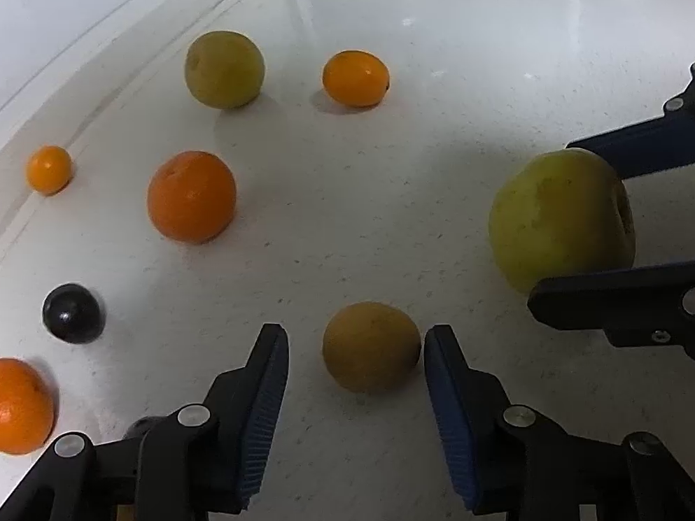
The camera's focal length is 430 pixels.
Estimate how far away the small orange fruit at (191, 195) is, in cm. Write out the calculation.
True span ≈ 3.8 cm
Endpoints: (191, 151), (191, 243)
Span in the image = 243 - 151 = 92 px
Distance = focal length * true span / span in the image = 430 * 3.8 / 92 = 17.8 cm
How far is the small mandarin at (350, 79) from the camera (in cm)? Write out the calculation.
True span ≈ 3.5 cm
Endpoints: (322, 79), (389, 79)
Span in the image = 389 - 322 = 67 px
Distance = focal length * true span / span in the image = 430 * 3.5 / 67 = 22.5 cm
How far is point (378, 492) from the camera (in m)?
0.105
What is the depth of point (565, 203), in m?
0.105
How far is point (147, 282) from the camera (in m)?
0.175
